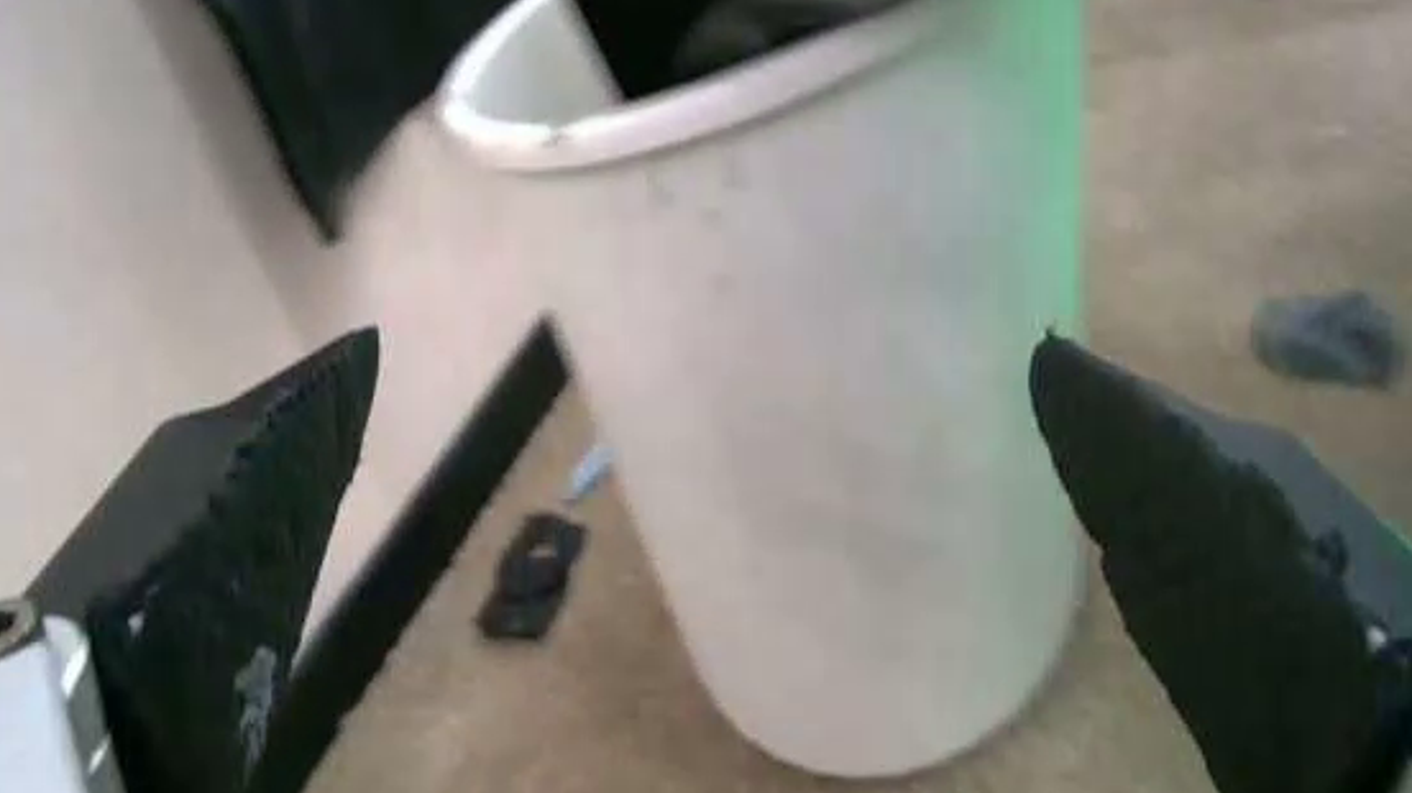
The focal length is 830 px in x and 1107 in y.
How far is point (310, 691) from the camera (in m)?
0.516
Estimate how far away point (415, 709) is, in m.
0.512
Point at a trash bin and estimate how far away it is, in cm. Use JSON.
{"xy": [801, 254], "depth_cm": 26.2}
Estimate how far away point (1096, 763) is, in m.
0.353
